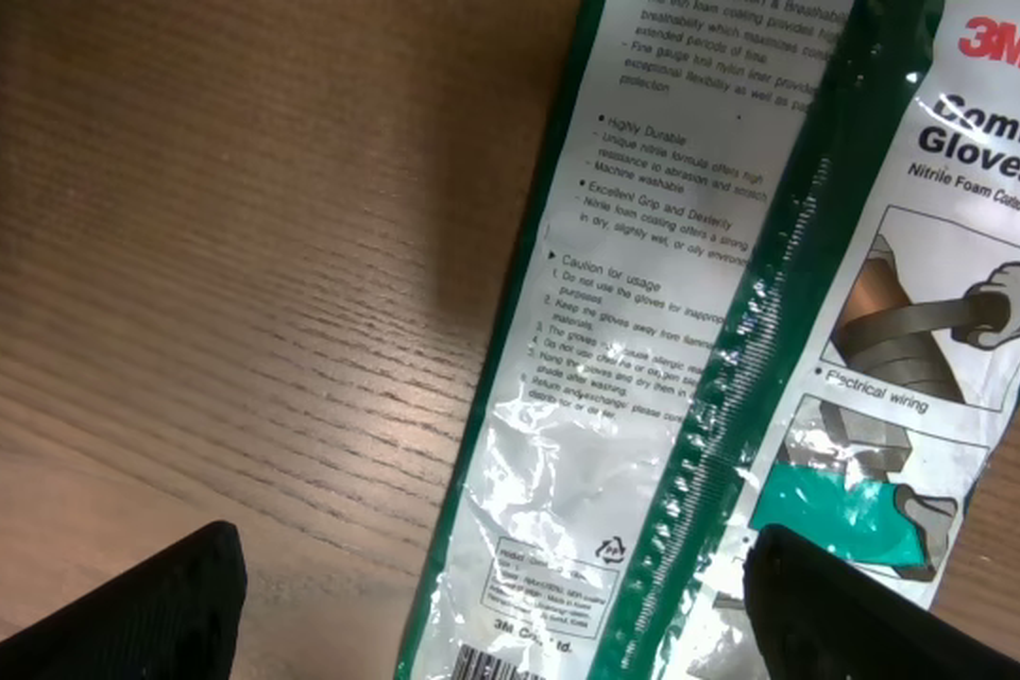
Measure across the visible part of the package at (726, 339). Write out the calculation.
Real size: about 12.6 cm
Endpoints: (512, 279), (1009, 419)
Size in pixels = sqrt((1009 - 512)^2 + (419 - 279)^2) = 516 px
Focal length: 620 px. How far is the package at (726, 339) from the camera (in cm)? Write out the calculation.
Distance = focal length * real size / size in pixels = 620 * 12.6 / 516 = 15.1 cm
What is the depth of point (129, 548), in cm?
19.3
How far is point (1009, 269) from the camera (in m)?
0.138
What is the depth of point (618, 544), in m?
0.164
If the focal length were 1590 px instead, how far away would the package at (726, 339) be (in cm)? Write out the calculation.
Distance = focal length * real size / size in pixels = 1590 * 12.6 / 516 = 38.8 cm
